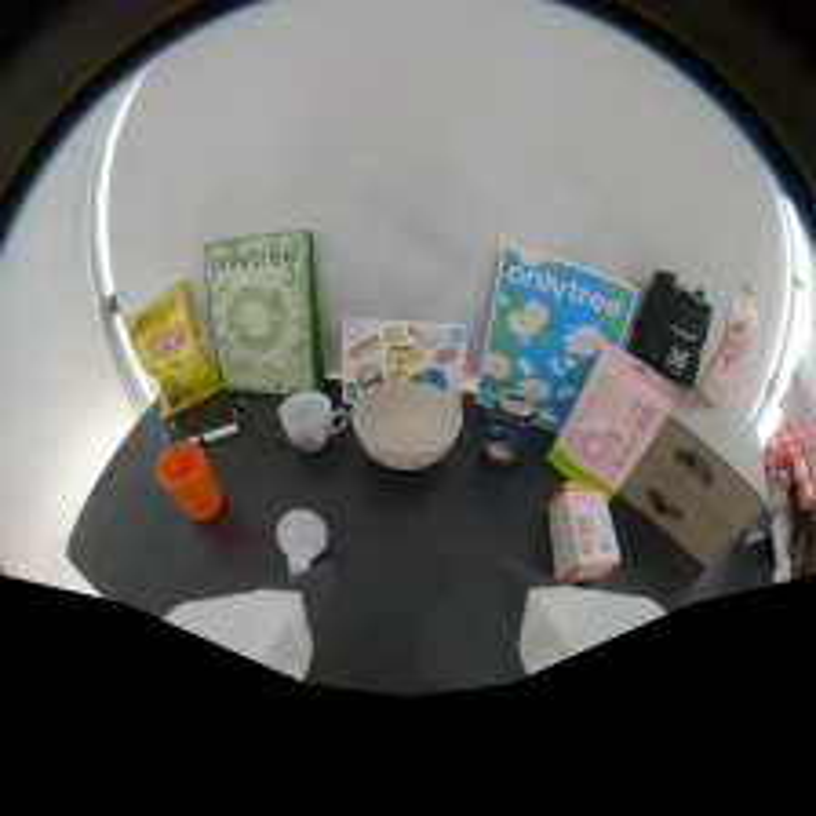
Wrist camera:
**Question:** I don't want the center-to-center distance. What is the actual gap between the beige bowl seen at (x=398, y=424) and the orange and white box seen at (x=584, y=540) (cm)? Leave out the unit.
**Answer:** 14.6

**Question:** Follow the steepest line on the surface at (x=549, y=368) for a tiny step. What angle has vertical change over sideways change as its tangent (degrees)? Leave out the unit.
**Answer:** 89

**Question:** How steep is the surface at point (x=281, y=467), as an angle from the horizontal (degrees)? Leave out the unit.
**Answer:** 0

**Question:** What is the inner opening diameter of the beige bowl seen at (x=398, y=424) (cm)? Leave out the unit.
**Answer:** 14.0

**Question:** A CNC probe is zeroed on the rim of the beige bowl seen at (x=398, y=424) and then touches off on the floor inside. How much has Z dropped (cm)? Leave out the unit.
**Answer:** 6.5

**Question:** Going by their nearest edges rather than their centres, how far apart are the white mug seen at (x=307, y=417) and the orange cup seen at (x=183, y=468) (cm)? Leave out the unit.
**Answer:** 11.4

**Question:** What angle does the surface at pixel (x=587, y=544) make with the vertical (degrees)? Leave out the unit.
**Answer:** 89

